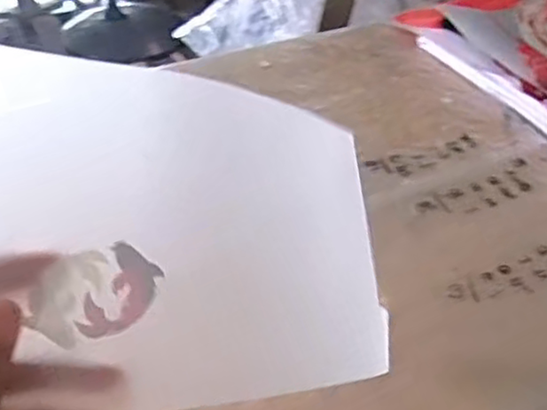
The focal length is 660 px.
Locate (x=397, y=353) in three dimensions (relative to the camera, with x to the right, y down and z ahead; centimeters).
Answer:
(7.8, 9.2, 40.8)

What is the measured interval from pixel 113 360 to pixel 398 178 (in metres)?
0.357

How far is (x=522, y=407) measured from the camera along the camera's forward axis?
1.279 ft

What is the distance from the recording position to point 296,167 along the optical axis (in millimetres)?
309

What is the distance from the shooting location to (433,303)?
45.2 cm

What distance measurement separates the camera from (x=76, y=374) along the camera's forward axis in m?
0.244

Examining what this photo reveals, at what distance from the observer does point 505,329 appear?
435mm

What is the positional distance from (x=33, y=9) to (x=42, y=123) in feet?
8.244

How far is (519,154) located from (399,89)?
0.471 ft

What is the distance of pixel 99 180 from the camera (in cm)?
24.9

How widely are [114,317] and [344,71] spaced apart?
0.489 metres

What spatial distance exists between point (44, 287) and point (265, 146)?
107 millimetres

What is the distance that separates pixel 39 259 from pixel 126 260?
0.028 meters

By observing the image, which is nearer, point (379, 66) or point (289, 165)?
point (289, 165)

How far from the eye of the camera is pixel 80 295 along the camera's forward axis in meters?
0.243

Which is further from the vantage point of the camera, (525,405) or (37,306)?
(525,405)

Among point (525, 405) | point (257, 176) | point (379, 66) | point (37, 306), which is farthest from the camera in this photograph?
point (379, 66)

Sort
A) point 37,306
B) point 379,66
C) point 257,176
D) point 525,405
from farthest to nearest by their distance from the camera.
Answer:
point 379,66 > point 525,405 > point 257,176 > point 37,306

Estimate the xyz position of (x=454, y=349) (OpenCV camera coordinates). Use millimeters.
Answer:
(117, 93, 417)

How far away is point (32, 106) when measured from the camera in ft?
0.779

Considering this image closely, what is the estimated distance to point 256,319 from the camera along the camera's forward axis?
0.282m

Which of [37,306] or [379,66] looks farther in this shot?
[379,66]

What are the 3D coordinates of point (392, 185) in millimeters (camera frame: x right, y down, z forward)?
(100, -16, 541)
